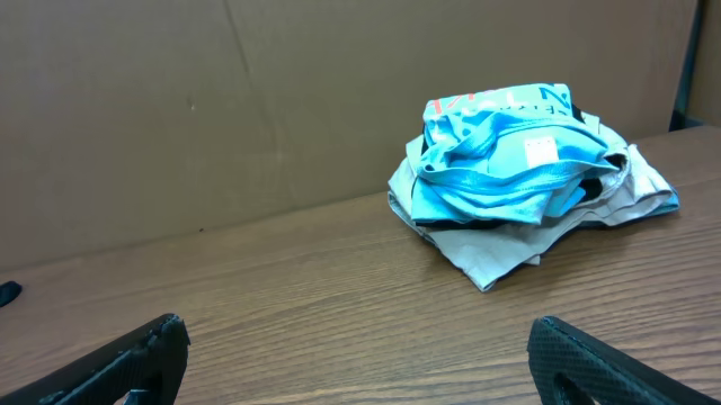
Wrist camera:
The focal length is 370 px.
closest between the spot at column 340, row 308 and the spot at column 352, row 47 ... The spot at column 340, row 308.
closest between the spot at column 486, row 63 and the spot at column 604, row 135 ... The spot at column 604, row 135.
closest between the spot at column 471, row 290 and the spot at column 453, row 86 ... The spot at column 471, row 290.
measured depth of the spot at column 464, row 287 ... 37.6 centimeters.
est. distance the spot at column 464, row 287 to the spot at column 340, row 308 ... 13.2 centimeters.
Distance (the spot at column 604, row 135, the spot at column 486, row 63) ... 22.5 centimeters.
